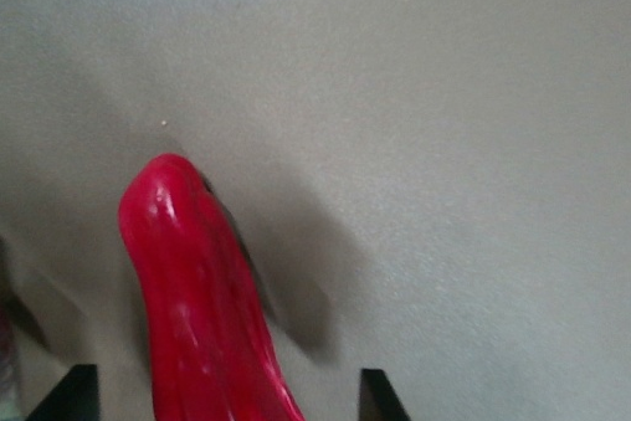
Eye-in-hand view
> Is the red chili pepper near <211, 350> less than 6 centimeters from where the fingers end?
yes
